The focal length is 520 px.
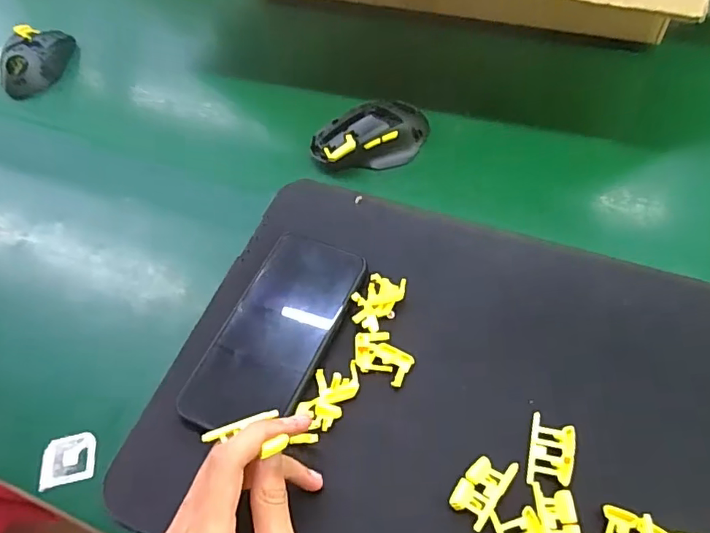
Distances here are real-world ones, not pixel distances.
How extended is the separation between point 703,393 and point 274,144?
0.586 metres

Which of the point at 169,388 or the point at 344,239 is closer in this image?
the point at 169,388

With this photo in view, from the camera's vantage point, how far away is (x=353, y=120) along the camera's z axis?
0.499 m

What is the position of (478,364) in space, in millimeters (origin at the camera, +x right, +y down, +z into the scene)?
(87, 69, 368)

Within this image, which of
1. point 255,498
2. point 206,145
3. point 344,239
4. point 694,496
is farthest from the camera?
point 206,145

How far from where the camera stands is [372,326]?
1.263ft

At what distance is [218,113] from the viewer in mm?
717

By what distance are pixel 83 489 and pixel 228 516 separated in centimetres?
15.8

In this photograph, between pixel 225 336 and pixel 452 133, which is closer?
pixel 225 336

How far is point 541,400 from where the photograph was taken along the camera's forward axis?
1.155 feet

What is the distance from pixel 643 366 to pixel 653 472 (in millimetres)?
69

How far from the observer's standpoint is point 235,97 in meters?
0.734

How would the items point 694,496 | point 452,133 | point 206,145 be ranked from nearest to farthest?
point 694,496 → point 452,133 → point 206,145

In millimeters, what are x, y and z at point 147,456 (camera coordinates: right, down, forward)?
(-143, 130, 363)

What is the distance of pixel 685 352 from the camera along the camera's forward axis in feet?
1.169

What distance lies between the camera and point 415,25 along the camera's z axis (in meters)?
0.744

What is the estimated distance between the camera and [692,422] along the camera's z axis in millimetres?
343

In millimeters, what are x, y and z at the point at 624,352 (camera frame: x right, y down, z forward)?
(190, 60, 366)

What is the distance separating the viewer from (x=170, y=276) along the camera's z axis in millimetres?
459

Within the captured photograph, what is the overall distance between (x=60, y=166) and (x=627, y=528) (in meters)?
0.648

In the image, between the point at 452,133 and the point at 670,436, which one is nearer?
the point at 670,436

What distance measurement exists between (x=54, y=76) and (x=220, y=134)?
20.2 cm

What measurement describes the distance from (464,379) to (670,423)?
138 mm
